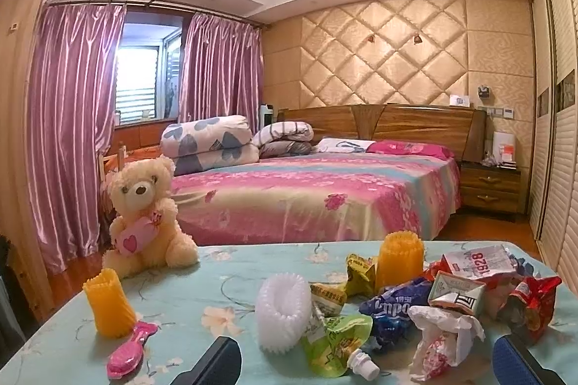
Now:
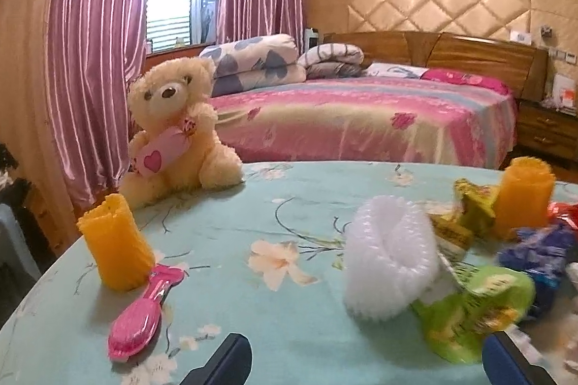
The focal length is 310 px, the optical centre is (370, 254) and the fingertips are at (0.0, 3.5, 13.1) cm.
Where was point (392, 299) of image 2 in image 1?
[283, 340]
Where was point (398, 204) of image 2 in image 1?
[290, 278]
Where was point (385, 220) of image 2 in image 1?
[281, 289]
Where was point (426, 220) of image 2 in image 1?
[307, 288]
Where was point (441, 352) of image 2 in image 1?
[318, 371]
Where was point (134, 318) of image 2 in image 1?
[125, 353]
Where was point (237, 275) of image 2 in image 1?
[193, 329]
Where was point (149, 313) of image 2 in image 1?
[136, 350]
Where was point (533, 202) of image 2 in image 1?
[405, 265]
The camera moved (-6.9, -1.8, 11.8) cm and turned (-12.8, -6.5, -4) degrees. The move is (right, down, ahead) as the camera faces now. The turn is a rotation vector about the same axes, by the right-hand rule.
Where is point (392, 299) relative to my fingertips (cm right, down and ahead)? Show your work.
In image 1: (283, 340)
Lens distortion: too large to triangulate
Estimated depth ≈ 18.1 cm
Right of the camera = (x − centre x) × depth / focal length = (392 − 370) × 18.1 / 310 = 1.3 cm
Down from the camera = (y − centre y) × depth / focal length = (299 − 254) × 18.1 / 310 = 2.6 cm
Offset = (right, down, depth) − fingertips = (1.3, 2.6, 18.1) − (0.0, 3.5, 13.1) = (1.3, -0.9, 5.0) cm
Between the fingers? no
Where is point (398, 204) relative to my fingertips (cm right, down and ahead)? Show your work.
In image 1: (290, 278)
Lens distortion: small
Corrected for the turn = (290, 278) rotated by (12.8, 6.5, 4) degrees = (327, 204)
Parallax in x = 327 − 398 = -71 px
Pixels from centre = 327 − 370 = -43 px
Depth = (focal length × move right − pixels from centre × move ahead) / parallax = (310 × (-6.9) − (-43) × 11.8) / (-71) = (-2139 − (-507.4)) / (-71) = -1631.6 / (-71) = 23.0 cm
Right of the camera = (x − centre x) × depth / focal length = (398 − 370) × 23.0 / 310 = 2.1 cm
Down from the camera = (y − centre y) × depth / focal length = (204 − 254) × 23.0 / 310 = -3.7 cm
Offset = (right, down, depth) − fingertips = (2.1, -3.7, 23.0) − (0.0, 3.5, 13.1) = (2.1, -7.2, 9.9) cm
Between the fingers? no
